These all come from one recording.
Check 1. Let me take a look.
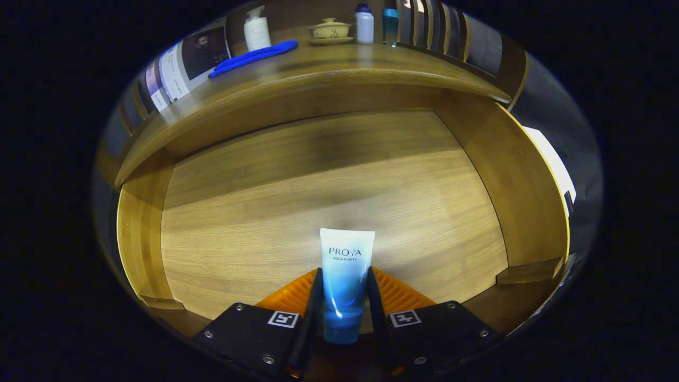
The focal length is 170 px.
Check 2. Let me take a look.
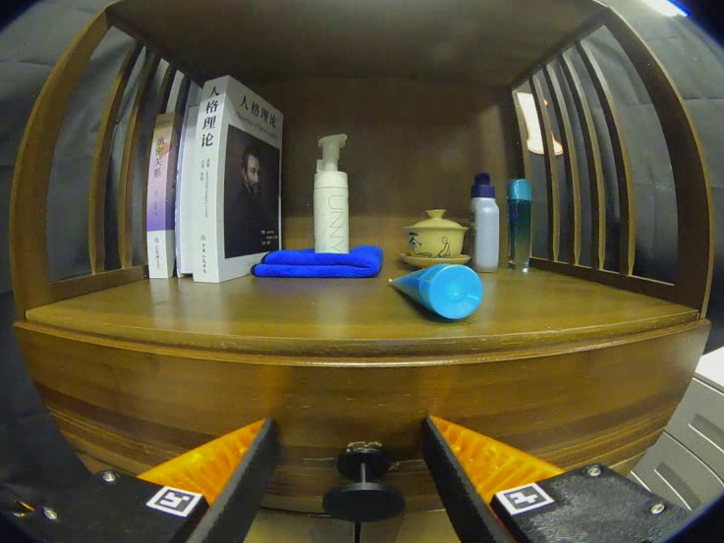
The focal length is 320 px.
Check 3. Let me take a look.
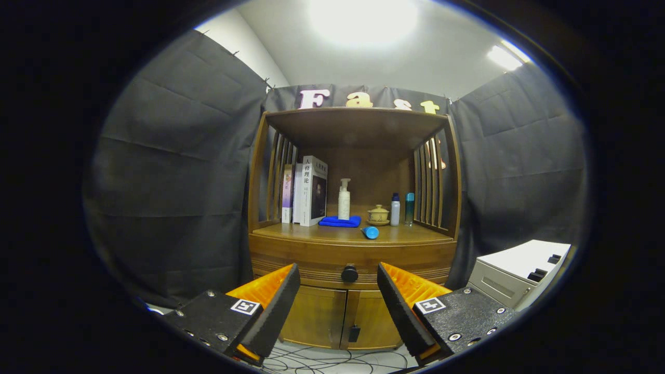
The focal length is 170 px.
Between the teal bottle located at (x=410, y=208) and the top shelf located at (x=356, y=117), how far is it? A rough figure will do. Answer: I'd say 428 mm.
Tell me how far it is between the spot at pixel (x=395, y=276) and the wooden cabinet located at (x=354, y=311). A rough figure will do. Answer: Around 370 mm.
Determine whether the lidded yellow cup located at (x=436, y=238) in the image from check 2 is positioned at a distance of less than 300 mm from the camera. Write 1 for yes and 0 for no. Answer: 0
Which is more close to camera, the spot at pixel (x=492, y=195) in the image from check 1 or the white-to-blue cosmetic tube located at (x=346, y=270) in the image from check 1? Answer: It's the white-to-blue cosmetic tube located at (x=346, y=270) in the image from check 1.
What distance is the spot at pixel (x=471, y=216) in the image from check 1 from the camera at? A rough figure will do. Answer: Close to 161 mm.
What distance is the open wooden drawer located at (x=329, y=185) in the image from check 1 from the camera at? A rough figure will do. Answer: About 182 mm.
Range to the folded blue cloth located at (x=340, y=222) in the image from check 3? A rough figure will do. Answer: The camera is 578 mm from the folded blue cloth located at (x=340, y=222) in the image from check 3.
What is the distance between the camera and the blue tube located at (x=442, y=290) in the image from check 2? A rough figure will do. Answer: Around 169 mm.
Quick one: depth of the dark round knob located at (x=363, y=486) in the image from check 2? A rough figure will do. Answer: About 99 mm.
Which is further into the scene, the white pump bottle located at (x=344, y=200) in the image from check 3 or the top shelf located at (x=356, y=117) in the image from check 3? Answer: The white pump bottle is the more distant one.
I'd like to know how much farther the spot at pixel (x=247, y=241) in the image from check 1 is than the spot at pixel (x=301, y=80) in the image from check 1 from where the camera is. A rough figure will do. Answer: The spot at pixel (x=247, y=241) in the image from check 1 is farther by 81 mm.
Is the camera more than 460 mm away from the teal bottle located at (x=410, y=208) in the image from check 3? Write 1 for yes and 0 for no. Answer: 1
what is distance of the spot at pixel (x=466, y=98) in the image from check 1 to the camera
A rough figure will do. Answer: It's roughly 144 mm from the lens.
